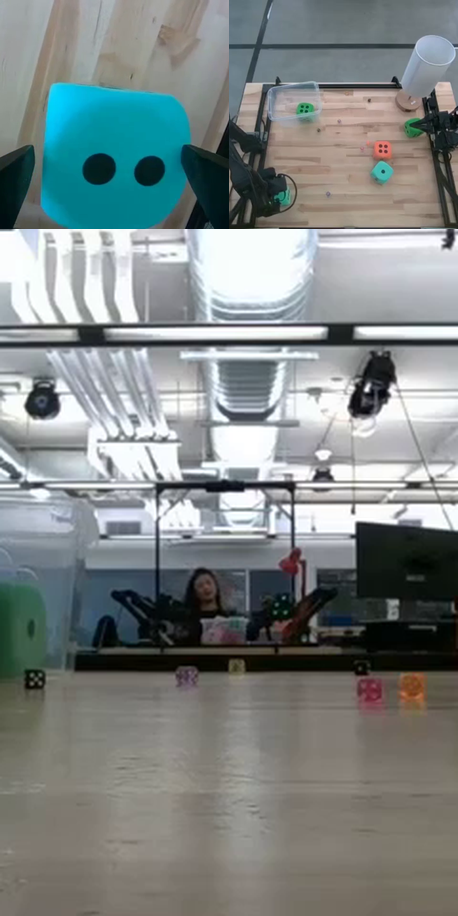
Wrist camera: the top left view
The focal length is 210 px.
Question: Shift needed to aim at the green die at [114, 146], excluding any forward motion, in cm?
Answer: 0.2 centimeters to the right, then 0.8 centimeters up

